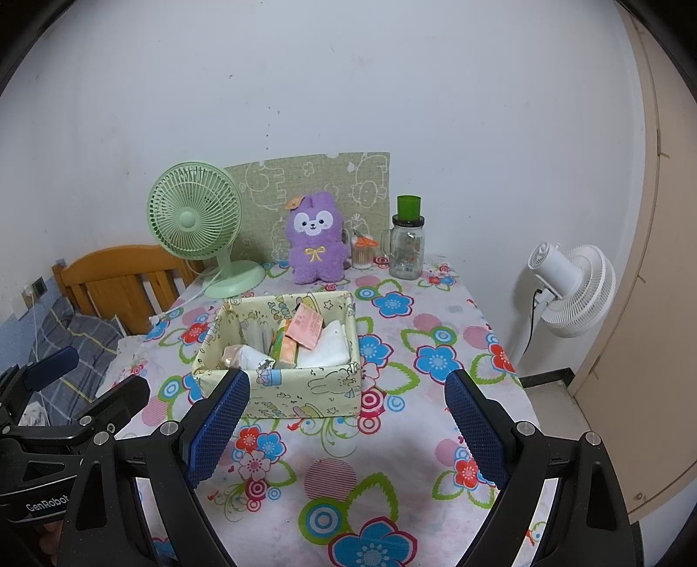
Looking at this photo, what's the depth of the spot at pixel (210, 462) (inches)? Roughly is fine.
approximately 3 in
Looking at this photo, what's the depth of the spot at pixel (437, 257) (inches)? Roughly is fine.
approximately 28 in
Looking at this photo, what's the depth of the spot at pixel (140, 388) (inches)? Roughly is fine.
approximately 4 in
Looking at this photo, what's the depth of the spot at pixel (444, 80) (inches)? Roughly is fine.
approximately 18 in
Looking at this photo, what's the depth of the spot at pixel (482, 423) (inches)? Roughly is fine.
approximately 3 in
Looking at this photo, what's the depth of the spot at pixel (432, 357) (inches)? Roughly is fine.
approximately 16 in
